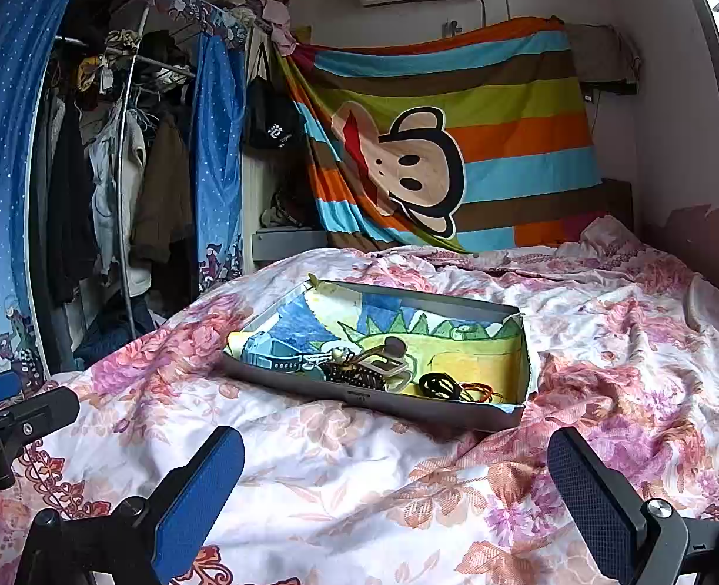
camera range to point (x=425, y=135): 1653 millimetres.
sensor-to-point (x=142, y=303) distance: 1191 millimetres.
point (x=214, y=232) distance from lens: 1264 millimetres.
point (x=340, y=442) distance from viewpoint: 319 millimetres.
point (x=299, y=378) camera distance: 373 millimetres.
